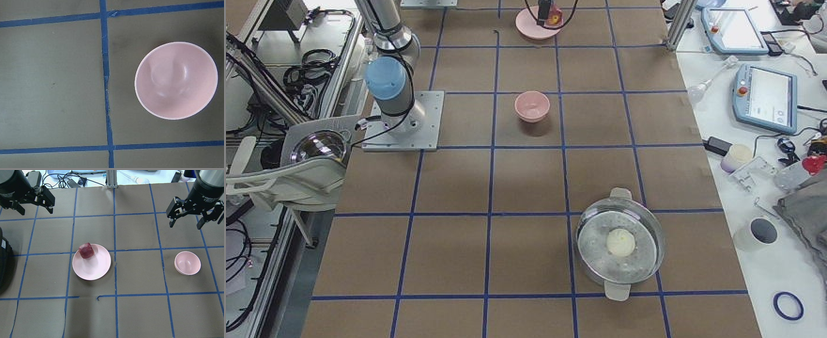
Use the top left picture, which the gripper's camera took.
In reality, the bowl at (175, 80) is 11.9 centimeters wide.
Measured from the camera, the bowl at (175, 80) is 44.7 centimeters away.
